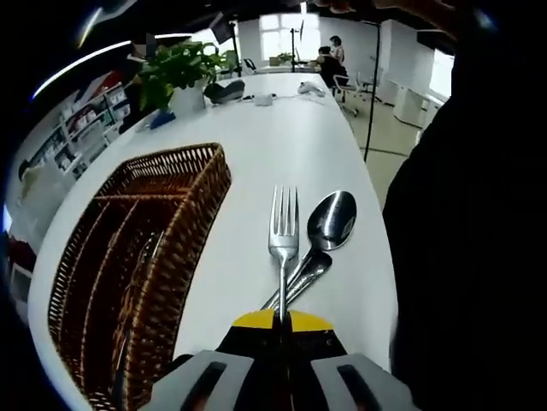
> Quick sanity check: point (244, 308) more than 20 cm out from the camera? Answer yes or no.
no
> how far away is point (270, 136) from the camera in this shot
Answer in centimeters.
approximately 31.4 cm
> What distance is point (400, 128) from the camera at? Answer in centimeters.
approximately 204.6 cm
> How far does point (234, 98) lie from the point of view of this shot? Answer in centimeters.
approximately 51.8 cm
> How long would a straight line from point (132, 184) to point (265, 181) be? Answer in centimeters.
approximately 27.1 cm
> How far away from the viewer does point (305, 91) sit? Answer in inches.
approximately 21.6 in
